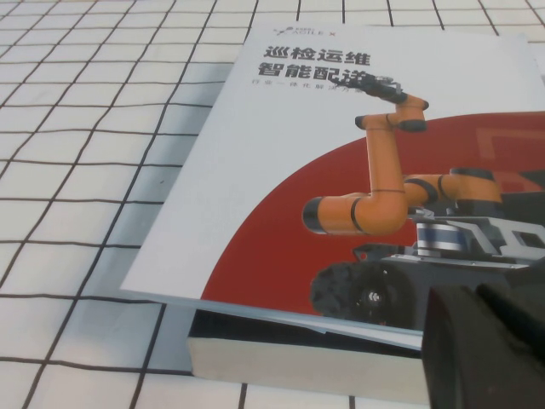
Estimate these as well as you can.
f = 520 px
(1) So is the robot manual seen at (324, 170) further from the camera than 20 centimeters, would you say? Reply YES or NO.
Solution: YES
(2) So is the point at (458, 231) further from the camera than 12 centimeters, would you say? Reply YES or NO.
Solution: YES
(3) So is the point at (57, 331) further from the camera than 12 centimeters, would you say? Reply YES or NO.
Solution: YES
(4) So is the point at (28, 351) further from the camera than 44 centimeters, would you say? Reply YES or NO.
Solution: NO
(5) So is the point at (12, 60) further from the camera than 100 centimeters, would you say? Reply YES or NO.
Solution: NO
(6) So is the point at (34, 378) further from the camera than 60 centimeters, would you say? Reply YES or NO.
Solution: NO
